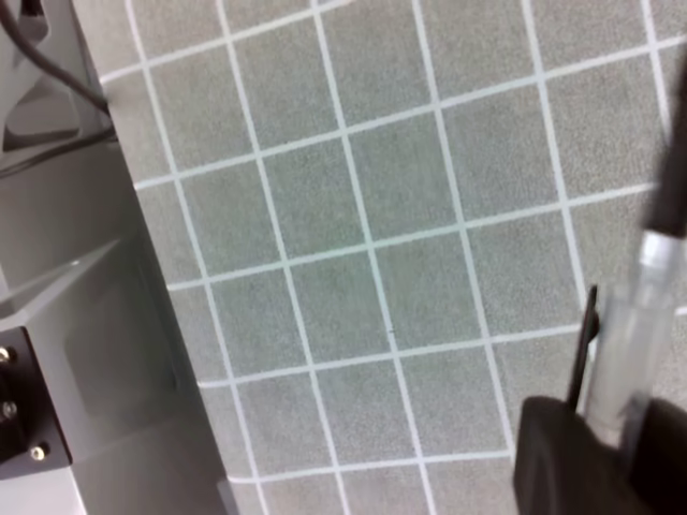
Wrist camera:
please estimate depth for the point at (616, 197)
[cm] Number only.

24.5

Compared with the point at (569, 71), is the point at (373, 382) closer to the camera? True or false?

False.

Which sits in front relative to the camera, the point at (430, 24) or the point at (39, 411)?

point at (430, 24)

